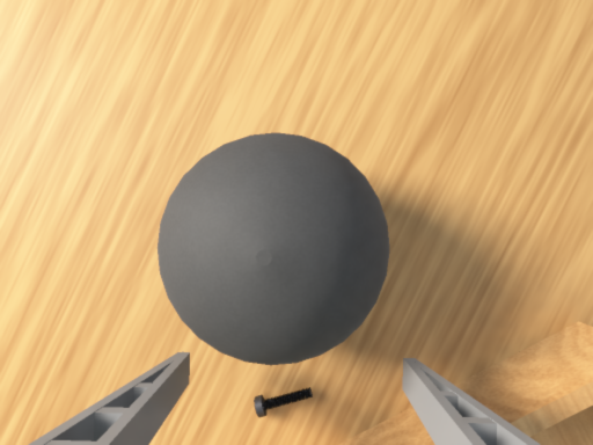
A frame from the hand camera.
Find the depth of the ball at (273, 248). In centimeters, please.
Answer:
8.9
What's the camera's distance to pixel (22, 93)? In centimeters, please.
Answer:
15.7
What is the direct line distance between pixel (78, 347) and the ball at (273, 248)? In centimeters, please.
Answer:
11.4
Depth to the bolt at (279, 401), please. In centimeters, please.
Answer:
15.1
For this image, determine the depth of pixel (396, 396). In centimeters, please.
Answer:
15.5
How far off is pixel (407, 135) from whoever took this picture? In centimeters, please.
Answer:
15.4
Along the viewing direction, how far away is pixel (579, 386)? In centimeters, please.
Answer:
12.1
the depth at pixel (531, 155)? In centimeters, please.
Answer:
15.3
